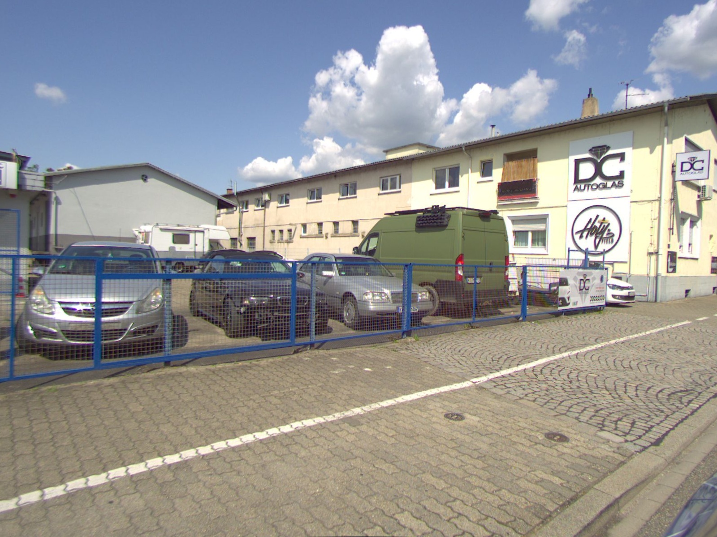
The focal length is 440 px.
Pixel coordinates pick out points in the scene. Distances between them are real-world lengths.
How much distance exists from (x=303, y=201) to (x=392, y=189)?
10062 millimetres

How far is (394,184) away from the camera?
3145 cm

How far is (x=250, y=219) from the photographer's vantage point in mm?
42486

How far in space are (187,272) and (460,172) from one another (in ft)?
68.2

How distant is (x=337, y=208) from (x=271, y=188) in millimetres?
9912

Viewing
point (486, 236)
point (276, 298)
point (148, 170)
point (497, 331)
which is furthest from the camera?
point (148, 170)

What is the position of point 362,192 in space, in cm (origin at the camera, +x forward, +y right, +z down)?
(3008, 28, -498)

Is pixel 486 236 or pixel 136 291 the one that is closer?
pixel 136 291

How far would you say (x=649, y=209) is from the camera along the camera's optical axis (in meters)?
17.1

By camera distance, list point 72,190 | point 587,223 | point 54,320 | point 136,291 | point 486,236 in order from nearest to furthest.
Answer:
point 54,320
point 136,291
point 486,236
point 587,223
point 72,190

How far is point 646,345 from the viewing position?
25.2 feet

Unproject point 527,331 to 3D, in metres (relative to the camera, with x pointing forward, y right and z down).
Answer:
(8.80, 3.35, 1.19)

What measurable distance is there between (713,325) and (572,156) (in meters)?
10.5

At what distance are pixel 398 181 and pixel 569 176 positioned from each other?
35.3 feet

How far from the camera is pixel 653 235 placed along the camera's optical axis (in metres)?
17.0

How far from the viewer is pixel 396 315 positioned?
7.71m

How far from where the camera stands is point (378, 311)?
324 inches

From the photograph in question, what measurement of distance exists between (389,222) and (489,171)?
1279cm

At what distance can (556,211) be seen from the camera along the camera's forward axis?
1990cm

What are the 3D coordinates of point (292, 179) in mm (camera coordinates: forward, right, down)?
(35674, -5288, -6879)

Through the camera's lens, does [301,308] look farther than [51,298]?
Yes

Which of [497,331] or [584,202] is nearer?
[497,331]

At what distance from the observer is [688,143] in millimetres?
17834
